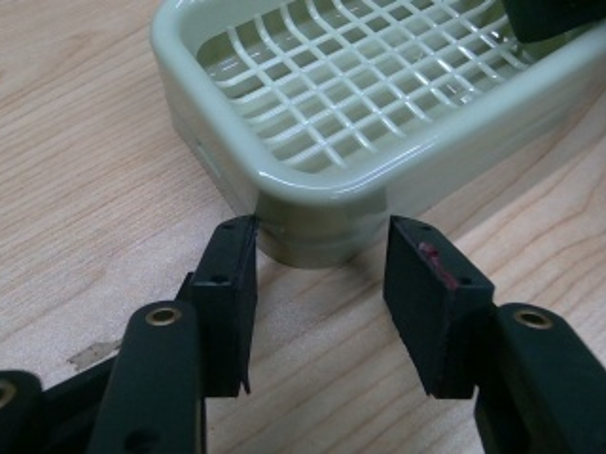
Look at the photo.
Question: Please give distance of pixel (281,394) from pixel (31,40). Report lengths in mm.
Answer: 159

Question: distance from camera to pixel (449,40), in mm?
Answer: 139

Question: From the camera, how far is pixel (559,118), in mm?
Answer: 137

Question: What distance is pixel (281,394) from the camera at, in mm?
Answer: 99

